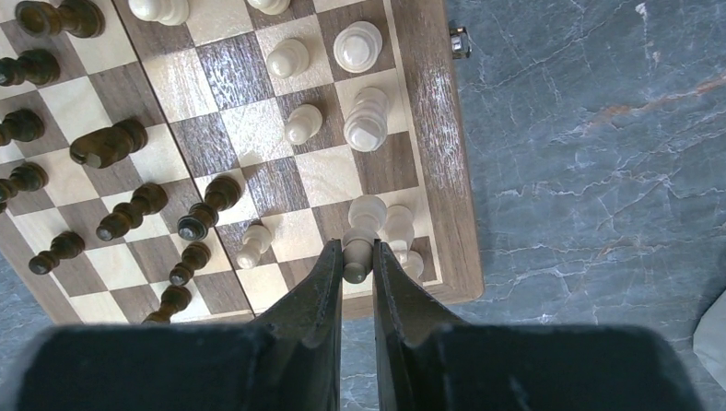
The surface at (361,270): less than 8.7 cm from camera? No.
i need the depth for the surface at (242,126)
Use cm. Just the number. 20.0
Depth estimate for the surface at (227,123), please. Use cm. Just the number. 19.9
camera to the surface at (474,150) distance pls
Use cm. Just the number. 22.4
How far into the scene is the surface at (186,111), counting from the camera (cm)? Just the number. 19.7
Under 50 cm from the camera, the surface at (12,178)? Yes.
